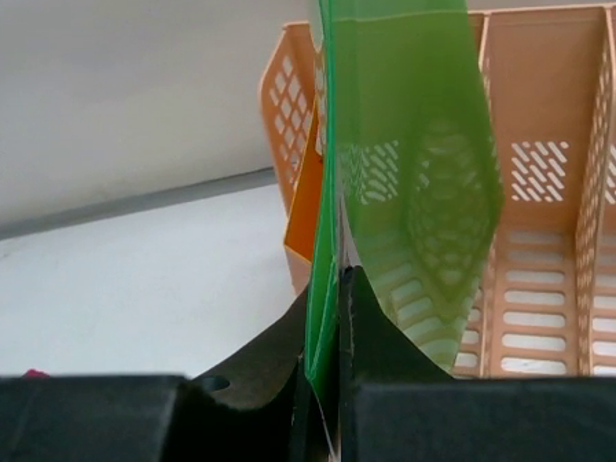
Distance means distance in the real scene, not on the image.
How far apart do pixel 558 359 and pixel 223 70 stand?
0.469 m

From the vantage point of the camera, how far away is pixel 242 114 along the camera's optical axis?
0.681m

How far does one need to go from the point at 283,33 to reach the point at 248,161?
13.05 inches

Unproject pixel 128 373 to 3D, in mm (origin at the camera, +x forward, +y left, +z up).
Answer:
(619, 194, -155)

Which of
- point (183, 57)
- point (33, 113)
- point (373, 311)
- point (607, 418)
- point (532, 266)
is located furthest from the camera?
point (33, 113)

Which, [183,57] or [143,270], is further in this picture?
[143,270]

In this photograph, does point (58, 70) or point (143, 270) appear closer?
point (58, 70)

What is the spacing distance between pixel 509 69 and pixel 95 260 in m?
0.571

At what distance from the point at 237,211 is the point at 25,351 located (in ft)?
0.978

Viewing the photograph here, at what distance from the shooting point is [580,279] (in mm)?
478

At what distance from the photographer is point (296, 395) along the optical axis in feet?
0.225

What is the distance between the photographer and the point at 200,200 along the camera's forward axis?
29.48 inches

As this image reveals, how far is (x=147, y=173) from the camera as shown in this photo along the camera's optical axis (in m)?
0.762

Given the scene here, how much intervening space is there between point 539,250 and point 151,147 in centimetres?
49.3

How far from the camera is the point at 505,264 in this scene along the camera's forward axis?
55.2cm

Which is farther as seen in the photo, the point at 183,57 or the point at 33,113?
the point at 33,113

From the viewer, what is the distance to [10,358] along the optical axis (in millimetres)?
683

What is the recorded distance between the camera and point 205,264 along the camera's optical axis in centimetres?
67.9

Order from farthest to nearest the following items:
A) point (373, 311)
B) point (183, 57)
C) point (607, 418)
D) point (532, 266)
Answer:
point (183, 57), point (532, 266), point (373, 311), point (607, 418)

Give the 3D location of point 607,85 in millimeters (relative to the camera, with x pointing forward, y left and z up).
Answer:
(327, -191, 93)

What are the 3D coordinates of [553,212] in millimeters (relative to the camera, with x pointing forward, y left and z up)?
(530, -249, 19)

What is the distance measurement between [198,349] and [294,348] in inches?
21.32

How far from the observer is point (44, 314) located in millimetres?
709
